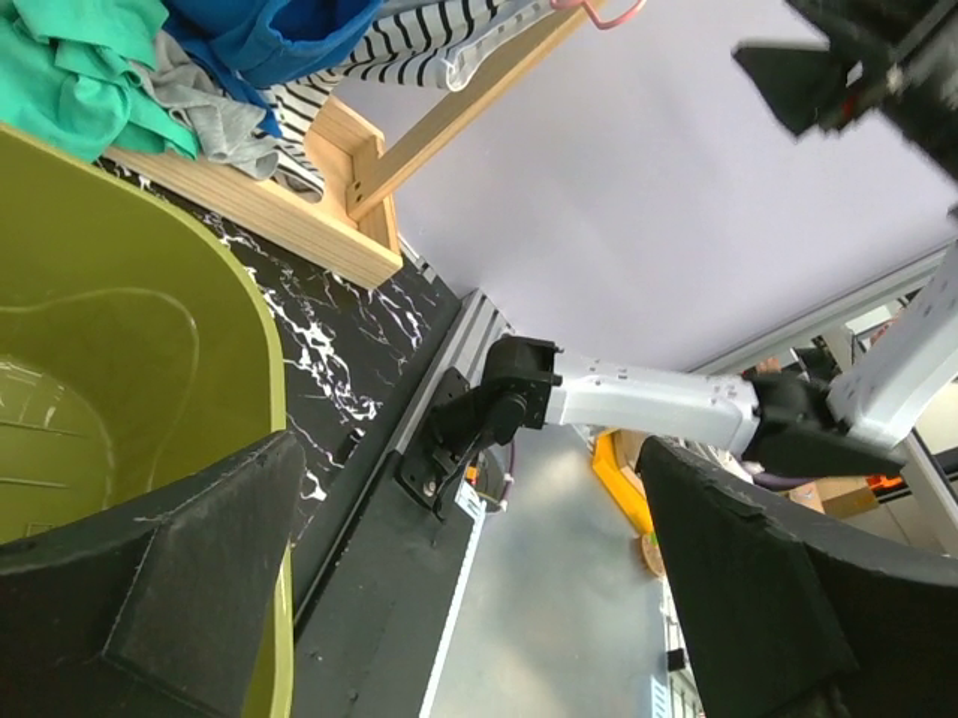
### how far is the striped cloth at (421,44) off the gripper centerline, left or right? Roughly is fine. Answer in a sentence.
The left/right displacement of the striped cloth at (421,44) relative to the tool tip is 5 cm left.

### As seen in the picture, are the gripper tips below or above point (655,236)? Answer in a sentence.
The gripper tips appear below point (655,236) in the picture.

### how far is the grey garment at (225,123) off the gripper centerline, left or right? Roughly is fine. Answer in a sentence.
The left/right displacement of the grey garment at (225,123) relative to the tool tip is 21 cm left.

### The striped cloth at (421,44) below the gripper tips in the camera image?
No.

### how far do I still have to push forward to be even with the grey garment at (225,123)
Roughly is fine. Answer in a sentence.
Moving straight along its axis, the tool tip reaches the level of the grey garment at (225,123) after 37 cm.

